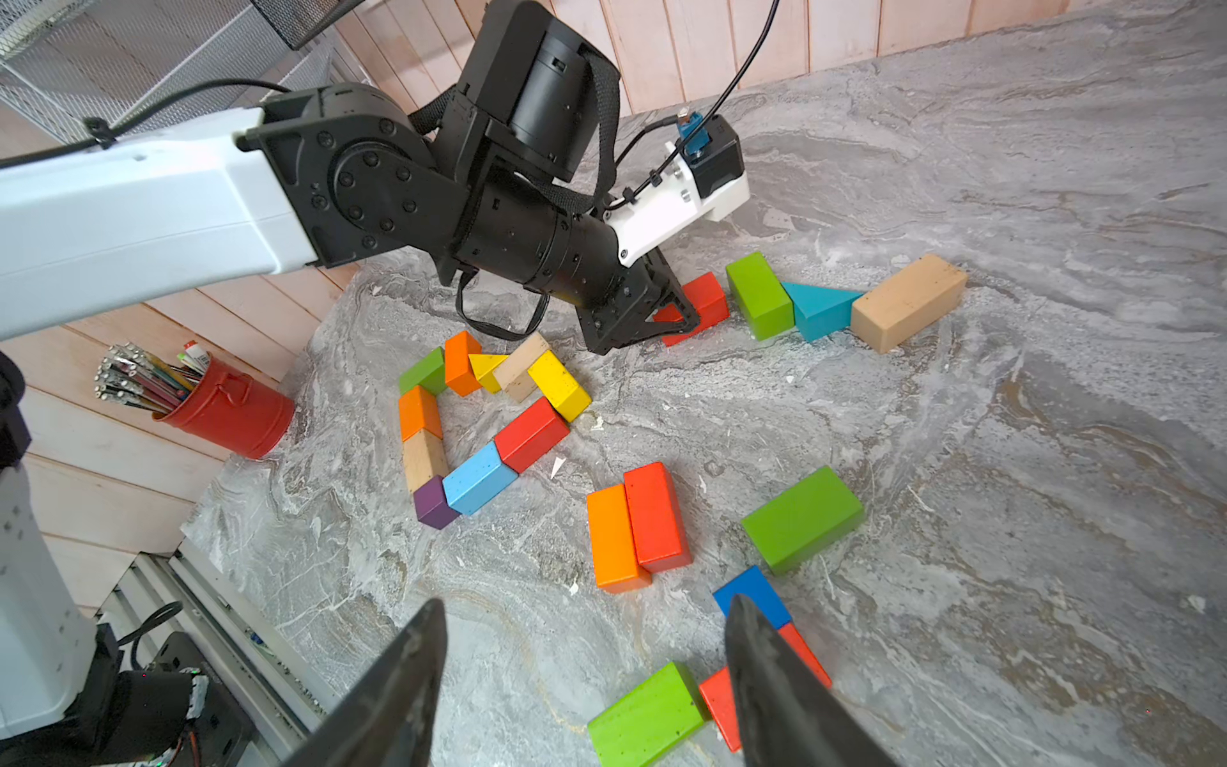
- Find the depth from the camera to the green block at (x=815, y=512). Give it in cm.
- 24.6 cm
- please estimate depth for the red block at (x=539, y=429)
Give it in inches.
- 14.3 in
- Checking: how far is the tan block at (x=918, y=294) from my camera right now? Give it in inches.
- 11.0 in
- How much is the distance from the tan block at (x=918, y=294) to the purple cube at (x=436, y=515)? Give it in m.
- 0.395 m
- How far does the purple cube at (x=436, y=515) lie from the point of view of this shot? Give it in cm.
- 37.3 cm
